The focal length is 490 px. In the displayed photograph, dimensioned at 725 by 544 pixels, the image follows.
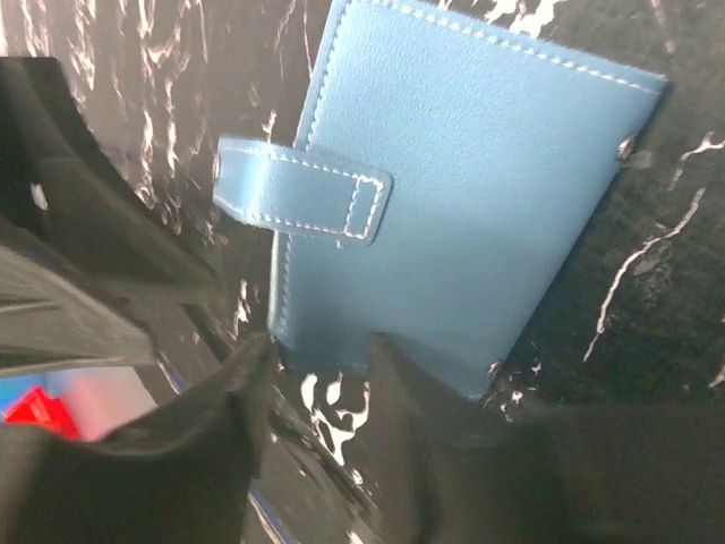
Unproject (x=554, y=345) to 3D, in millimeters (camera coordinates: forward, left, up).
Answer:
(152, -57, -22)

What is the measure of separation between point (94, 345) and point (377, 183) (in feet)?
0.35

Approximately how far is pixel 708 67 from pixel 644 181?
0.088 ft

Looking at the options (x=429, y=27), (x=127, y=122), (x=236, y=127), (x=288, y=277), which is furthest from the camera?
(x=127, y=122)

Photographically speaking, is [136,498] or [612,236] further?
[612,236]

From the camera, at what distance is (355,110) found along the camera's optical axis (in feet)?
0.41

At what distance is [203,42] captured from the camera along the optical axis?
0.812 feet

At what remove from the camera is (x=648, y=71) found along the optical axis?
0.393 feet

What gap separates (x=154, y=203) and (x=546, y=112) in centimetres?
28.2

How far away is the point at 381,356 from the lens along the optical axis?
0.407ft

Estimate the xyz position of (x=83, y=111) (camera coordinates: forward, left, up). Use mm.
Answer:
(394, 234, 135)

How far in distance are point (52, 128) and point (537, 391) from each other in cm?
20.3

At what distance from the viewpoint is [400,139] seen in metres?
0.13

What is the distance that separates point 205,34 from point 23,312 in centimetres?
16.4

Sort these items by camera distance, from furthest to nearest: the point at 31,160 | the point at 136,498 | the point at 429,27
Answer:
the point at 31,160 > the point at 429,27 > the point at 136,498

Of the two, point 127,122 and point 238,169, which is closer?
point 238,169

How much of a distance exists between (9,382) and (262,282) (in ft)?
2.52

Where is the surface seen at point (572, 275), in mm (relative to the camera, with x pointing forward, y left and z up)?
(144, -59, -1)

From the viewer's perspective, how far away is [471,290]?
0.14 meters

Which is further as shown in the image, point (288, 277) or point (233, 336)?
point (233, 336)

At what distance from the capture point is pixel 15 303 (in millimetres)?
150

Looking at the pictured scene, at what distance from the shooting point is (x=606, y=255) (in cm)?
13.6

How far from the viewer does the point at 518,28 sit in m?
0.14
